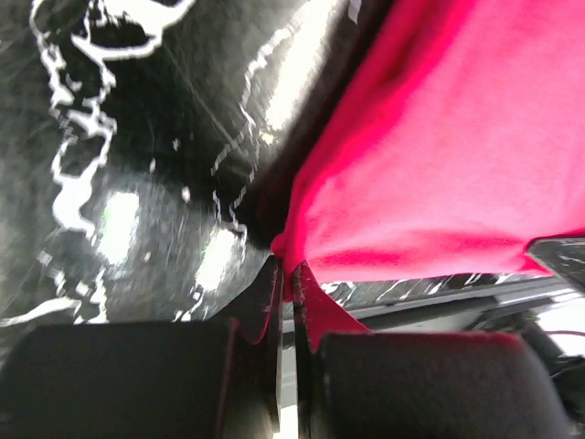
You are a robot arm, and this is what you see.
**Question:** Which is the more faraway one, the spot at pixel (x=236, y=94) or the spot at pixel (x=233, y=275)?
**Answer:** the spot at pixel (x=233, y=275)

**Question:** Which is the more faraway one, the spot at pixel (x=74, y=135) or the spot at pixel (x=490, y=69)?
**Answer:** the spot at pixel (x=490, y=69)

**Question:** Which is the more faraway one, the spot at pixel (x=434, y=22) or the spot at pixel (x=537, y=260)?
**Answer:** the spot at pixel (x=537, y=260)

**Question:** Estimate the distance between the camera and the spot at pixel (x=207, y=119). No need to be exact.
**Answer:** 10 cm

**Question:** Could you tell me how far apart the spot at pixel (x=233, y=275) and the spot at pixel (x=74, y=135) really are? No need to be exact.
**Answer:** 9 cm

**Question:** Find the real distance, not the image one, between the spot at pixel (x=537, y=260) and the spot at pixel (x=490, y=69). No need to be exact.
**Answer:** 18 cm

